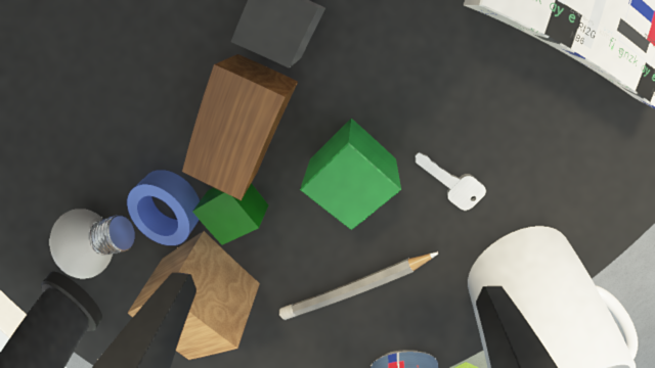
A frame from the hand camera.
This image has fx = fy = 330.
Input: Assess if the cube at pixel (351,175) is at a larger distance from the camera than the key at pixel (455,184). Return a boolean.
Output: false
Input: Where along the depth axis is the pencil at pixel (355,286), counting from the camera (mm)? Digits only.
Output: 221
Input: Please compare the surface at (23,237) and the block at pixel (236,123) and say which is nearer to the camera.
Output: block at pixel (236,123)
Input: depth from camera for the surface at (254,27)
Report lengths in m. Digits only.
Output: 0.123
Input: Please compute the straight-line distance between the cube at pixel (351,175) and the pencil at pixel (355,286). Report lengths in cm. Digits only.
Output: 10.5
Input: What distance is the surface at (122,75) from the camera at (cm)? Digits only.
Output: 16.6
